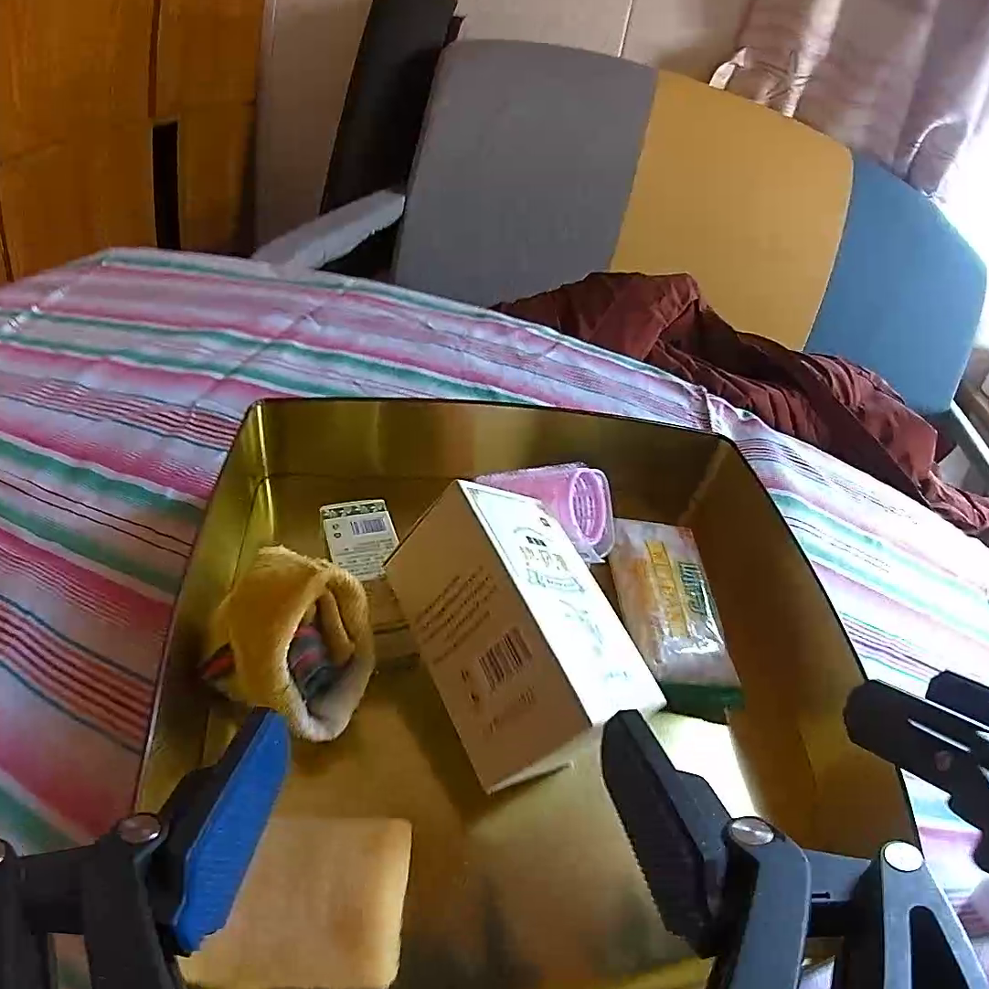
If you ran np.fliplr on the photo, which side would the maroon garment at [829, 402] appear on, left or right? Left
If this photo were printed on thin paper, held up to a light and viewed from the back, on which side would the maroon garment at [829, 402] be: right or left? Left
